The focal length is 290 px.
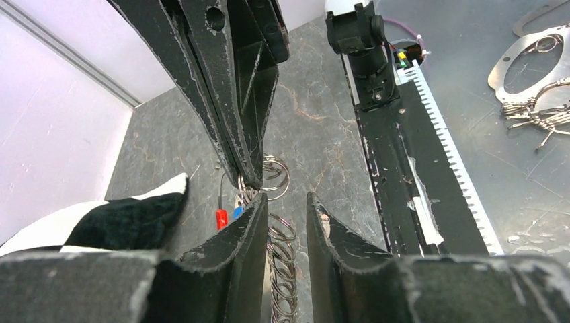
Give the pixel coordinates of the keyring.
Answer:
(282, 234)

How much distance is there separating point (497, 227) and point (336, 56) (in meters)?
0.458

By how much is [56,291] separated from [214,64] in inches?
4.37

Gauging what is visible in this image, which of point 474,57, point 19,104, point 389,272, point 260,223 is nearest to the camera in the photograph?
point 389,272

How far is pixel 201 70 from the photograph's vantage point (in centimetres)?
12.9

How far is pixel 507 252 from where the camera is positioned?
34.1 centimetres

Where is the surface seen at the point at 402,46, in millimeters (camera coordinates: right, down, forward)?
(223, -229, 572)

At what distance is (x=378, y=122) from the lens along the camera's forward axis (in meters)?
0.513

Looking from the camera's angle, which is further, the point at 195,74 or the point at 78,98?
the point at 78,98

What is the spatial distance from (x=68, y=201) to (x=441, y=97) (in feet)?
2.901

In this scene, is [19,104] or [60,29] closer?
[19,104]

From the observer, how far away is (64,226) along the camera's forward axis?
20.32 inches

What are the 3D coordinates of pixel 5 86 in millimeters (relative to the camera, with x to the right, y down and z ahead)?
(-672, -180, 682)

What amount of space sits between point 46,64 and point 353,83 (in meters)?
0.819

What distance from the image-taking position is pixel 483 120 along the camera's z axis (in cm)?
43.0

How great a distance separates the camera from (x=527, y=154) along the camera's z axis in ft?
1.250

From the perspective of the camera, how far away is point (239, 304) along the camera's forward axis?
6.6cm

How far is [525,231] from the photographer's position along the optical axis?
0.343 metres
